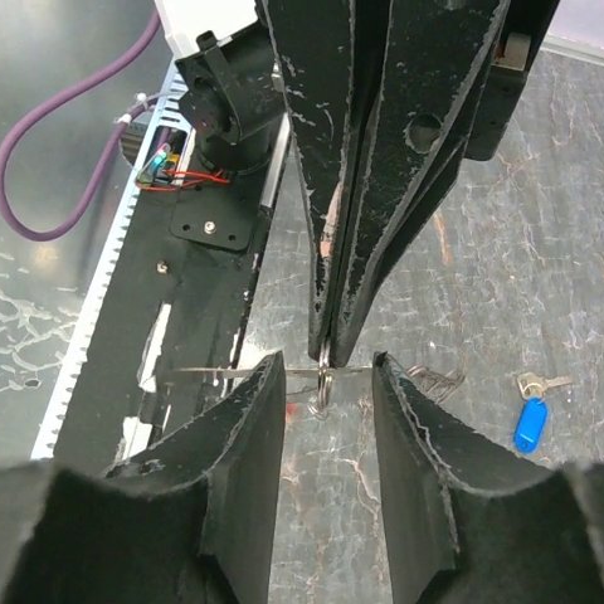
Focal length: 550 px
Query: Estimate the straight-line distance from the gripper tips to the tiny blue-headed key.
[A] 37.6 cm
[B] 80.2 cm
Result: A
